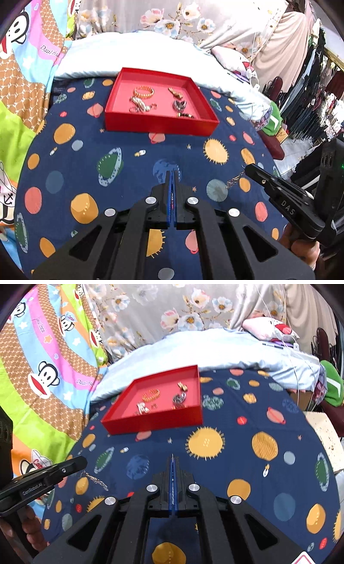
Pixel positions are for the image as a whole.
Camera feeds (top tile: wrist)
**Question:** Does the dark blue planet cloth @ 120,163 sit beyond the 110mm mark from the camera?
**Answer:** yes

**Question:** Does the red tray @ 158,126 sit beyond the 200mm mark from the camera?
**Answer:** yes

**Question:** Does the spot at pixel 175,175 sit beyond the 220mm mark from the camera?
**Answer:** no

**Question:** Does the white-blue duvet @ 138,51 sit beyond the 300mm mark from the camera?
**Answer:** yes

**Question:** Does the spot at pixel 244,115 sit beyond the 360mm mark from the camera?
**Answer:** yes

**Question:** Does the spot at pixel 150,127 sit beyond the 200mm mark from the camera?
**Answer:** yes

